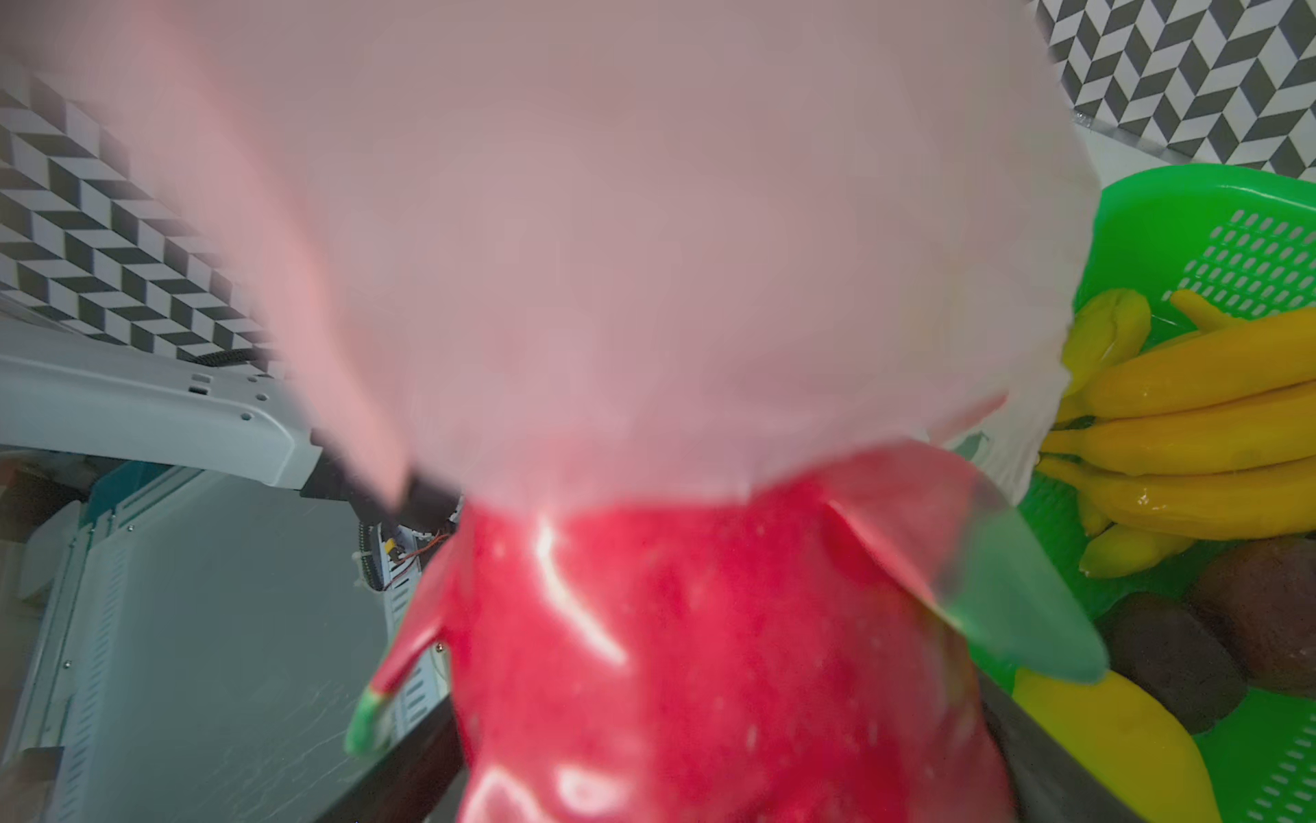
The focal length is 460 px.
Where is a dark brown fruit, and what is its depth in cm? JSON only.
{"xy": [1162, 647], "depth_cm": 23.7}
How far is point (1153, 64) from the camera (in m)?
0.415
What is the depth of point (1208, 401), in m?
0.239
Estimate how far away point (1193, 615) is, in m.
0.245
